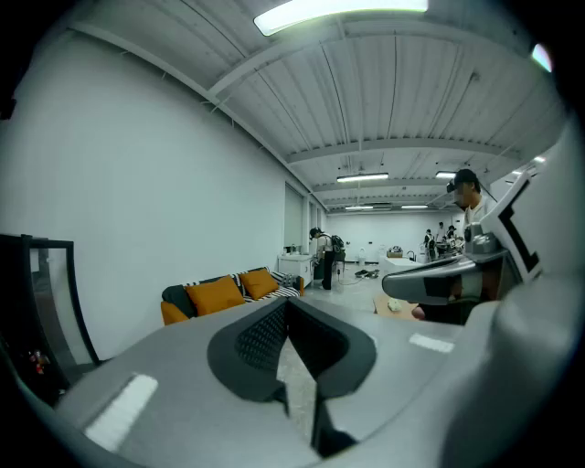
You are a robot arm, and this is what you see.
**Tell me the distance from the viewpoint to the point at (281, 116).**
Estimated at 1.6 metres.

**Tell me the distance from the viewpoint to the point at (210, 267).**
Estimated at 1.4 metres.

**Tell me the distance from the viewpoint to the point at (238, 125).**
Estimated at 1.6 metres.

